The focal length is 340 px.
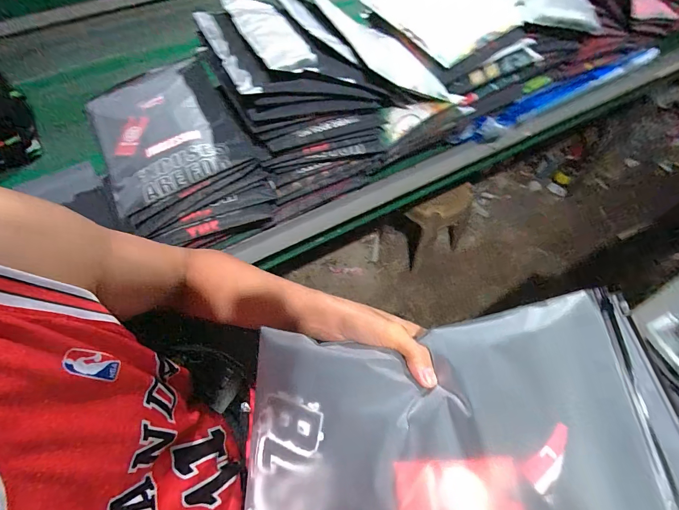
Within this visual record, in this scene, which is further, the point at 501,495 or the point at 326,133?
the point at 326,133

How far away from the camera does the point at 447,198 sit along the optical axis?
1407 millimetres

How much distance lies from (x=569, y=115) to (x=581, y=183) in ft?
4.03

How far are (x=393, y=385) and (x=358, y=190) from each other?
0.58m

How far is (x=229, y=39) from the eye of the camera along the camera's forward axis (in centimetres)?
64.7

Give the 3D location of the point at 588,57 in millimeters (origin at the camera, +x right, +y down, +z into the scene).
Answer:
(767, -609, 1062)

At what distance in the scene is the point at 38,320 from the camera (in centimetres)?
21.5

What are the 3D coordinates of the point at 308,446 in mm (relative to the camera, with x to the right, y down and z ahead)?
(-27, 166, 299)

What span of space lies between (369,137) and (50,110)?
3.588 feet

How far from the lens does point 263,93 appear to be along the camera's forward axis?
565 millimetres

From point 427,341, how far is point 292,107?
18.25 inches

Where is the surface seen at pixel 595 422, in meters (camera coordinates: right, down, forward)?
(0.192, 0.126, 0.258)

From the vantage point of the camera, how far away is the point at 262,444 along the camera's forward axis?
1.051ft

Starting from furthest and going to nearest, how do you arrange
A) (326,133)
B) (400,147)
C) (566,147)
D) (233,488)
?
(566,147)
(400,147)
(326,133)
(233,488)

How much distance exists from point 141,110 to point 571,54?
1.18 meters

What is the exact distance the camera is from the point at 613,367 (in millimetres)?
277

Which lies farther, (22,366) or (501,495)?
(501,495)

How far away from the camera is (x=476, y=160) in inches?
36.97

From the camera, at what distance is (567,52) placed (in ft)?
3.35

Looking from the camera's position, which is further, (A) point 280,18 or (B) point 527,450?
(A) point 280,18

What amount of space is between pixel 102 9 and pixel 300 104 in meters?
1.81

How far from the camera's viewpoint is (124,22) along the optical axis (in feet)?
5.06

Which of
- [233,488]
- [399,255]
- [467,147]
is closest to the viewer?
[233,488]
